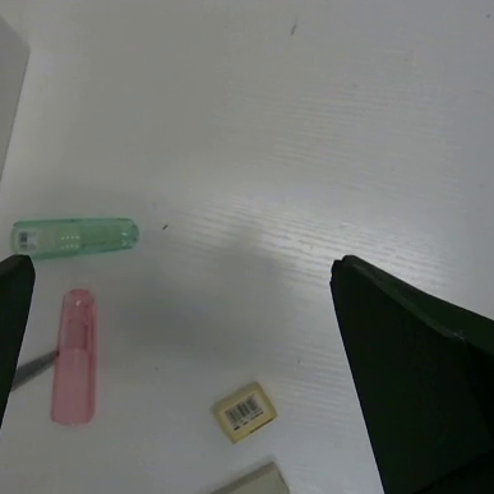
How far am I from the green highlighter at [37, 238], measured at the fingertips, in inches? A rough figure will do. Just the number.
8
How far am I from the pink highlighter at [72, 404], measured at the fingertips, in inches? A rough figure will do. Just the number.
9
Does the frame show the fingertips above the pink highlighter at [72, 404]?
yes
